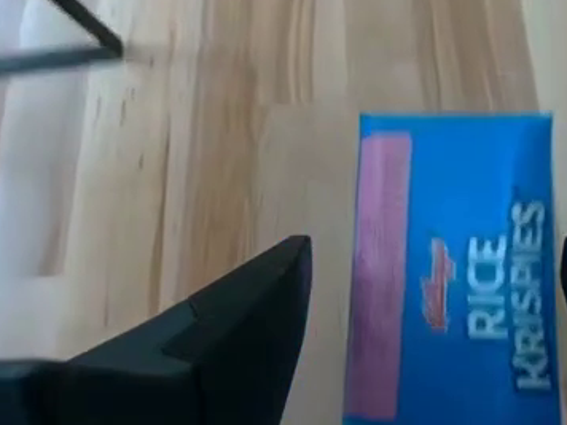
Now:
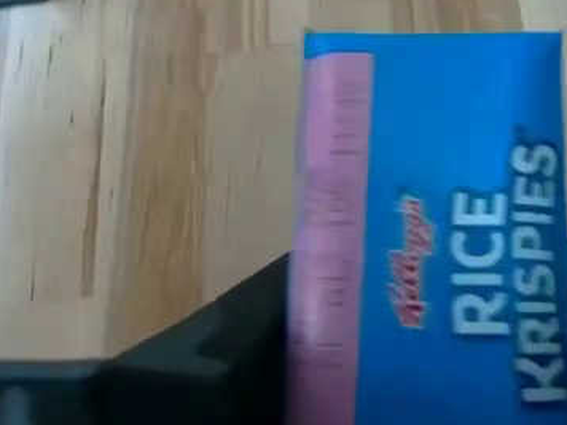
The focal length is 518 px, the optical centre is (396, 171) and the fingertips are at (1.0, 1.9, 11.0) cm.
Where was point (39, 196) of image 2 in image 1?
[112, 230]
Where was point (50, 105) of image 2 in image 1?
[122, 150]
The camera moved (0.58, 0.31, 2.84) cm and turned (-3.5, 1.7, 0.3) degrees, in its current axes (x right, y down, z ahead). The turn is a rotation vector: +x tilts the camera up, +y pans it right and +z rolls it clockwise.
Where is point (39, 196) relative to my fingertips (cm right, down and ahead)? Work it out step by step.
Same point in image 1: (112, 230)
Lens distortion: small
Corrected for the turn = (112, 230) rotated by (3.5, -1.7, -0.3) degrees = (93, 200)
Shift in x = 93 - 39 = 54 px
Pixels from centre = 93 - 396 = -303 px
Depth = (focal length * move right - pixels from centre * move ahead) / shift = (518 * 0.58 - (-303) * 2.84) / 54 = (300.44 - (-860.52)) / 54 = 1160.96 / 54 = 21.5 cm
Right of the camera ≈ -15.0 cm
Down from the camera ≈ 1.0 cm
From the fingertips = (right, down, depth) - fingertips = (-15.0, 1.0, 21.5) - (1.0, 1.9, 11.0) = (-16.0, -0.9, 10.5) cm
Is that point where the fingertips would close? no
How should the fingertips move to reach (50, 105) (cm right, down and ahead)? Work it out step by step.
Same point in image 1: (122, 150)
Lens distortion: small
Corrected for the turn = (122, 150) rotated by (3.5, -1.7, -0.3) degrees = (101, 119)
Shift in x = 101 - 50 = 51 px
Pixels from centre = 101 - 396 = -295 px
Depth = (focal length * move right - pixels from centre * move ahead) / shift = (518 * 0.58 - (-295) * 2.84) / 51 = (300.44 - (-837.8)) / 51 = 1138.24 / 51 = 22.3 cm
Right of the camera ≈ -15.1 cm
Down from the camera ≈ -2.9 cm
From the fingertips = (right, down, depth) - fingertips = (-15.1, -2.9, 22.3) - (1.0, 1.9, 11.0) = (-16.1, -4.8, 11.3) cm
Is that point where the fingertips would close? no
